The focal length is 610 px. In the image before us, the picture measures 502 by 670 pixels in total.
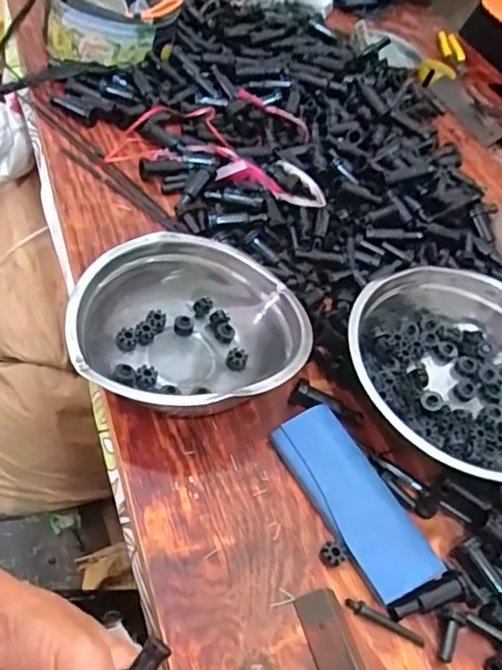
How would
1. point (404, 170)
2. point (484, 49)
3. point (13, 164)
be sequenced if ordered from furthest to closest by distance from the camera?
point (484, 49) > point (13, 164) > point (404, 170)

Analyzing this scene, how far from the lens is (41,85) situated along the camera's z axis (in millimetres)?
796

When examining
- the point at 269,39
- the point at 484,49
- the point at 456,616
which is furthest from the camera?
the point at 484,49

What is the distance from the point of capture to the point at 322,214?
29.20 inches

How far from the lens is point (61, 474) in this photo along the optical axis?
3.523 ft

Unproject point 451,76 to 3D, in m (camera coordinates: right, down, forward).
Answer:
(0.354, -0.462, 1.200)

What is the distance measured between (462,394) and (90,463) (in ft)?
2.19

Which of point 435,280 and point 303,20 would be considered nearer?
point 435,280

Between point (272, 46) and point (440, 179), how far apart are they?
357 millimetres

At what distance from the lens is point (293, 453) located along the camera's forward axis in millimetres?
517

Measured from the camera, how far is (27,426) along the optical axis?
0.99m

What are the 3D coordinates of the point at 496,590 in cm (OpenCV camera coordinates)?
(19.0, 20.2, 49.1)

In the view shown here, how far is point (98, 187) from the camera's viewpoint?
701mm

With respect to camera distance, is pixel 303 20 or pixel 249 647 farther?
pixel 303 20

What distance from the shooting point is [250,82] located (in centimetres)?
91.1

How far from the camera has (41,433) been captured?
996 millimetres

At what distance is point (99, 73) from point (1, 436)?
24.72 inches

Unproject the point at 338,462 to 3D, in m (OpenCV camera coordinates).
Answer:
(0.070, 0.105, 0.506)

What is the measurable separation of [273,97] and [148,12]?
224 mm

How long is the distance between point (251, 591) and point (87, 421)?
57.2 centimetres

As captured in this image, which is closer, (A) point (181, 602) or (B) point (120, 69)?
(A) point (181, 602)

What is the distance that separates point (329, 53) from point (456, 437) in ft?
2.22

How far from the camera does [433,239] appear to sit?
0.78 meters
